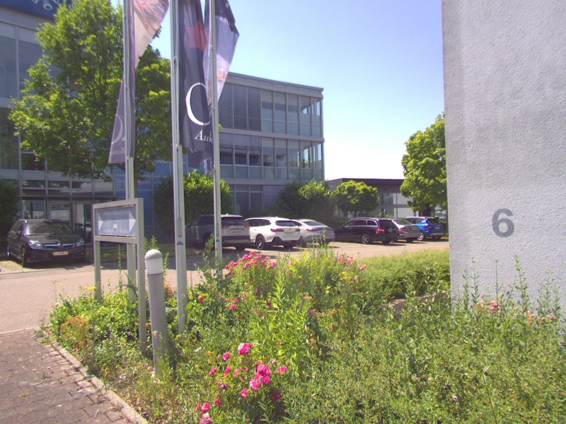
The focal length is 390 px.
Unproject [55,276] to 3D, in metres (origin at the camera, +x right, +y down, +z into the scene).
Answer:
(-6.22, 1.72, 10.65)

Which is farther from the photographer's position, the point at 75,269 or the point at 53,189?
the point at 53,189

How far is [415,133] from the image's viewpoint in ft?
112

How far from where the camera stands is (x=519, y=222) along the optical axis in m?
5.48

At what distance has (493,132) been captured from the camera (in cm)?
571

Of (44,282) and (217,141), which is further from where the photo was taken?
(217,141)

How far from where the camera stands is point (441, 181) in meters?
27.9

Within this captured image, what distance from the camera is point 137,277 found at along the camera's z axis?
1068 centimetres

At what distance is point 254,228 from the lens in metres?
18.9

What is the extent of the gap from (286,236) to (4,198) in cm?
1233

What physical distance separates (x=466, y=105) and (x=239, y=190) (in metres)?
23.7

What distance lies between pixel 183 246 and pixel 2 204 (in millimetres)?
16697

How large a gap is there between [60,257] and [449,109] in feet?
38.2

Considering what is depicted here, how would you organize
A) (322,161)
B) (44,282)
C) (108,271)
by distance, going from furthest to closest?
(322,161) → (108,271) → (44,282)

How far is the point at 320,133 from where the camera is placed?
33.1 m

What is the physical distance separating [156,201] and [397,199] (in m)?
35.8

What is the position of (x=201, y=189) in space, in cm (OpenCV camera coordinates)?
(-470, -127, 2254)

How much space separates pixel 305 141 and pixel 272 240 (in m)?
16.0

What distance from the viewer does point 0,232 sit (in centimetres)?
1677

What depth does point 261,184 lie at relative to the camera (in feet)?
97.7

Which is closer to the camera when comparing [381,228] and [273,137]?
[381,228]

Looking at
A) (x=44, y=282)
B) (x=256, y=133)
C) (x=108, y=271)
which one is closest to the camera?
(x=44, y=282)

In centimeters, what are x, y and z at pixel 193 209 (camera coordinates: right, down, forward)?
(-506, -16, 2225)
